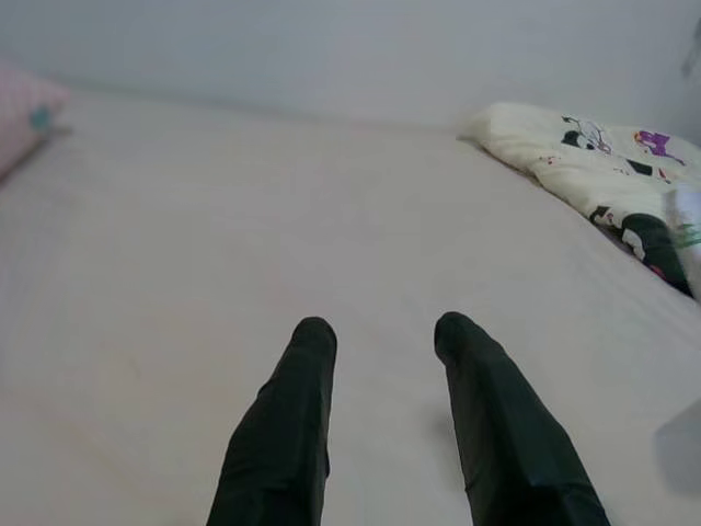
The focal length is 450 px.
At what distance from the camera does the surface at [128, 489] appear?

0.236 metres

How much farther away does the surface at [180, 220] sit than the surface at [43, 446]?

0.220 metres

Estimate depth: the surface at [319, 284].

0.422 metres

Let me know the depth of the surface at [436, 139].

0.915 metres

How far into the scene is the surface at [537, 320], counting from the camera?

0.441 metres

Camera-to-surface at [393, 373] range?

0.343 metres

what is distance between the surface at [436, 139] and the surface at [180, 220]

0.606 metres

